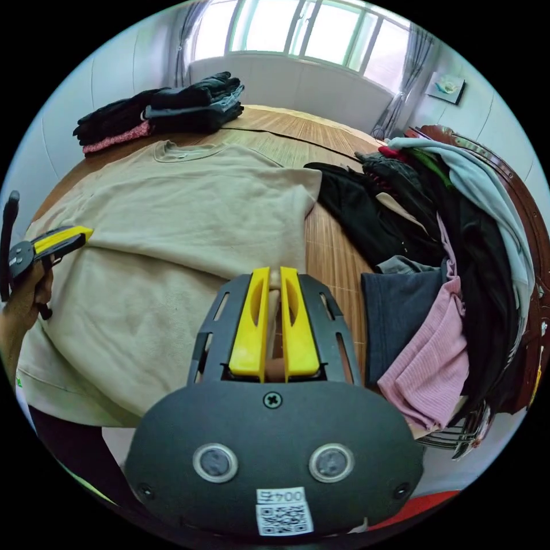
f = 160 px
Tell me how far into the scene point <279, 136> sits, measured from the camera. Use centimeters. Answer: 38.2 cm
How far away from the viewer does point <208, 251> sit (centimeters)? Answer: 14.4 cm
please estimate depth for point <374, 209>
Use centimeters. Answer: 24.1 cm
At what distance from the camera does point <155, 264> appear (centimeters)? Answer: 13.9 cm
Where along the depth axis is point <370, 340>, counting from the camera (centimeters)? Answer: 14.1 cm
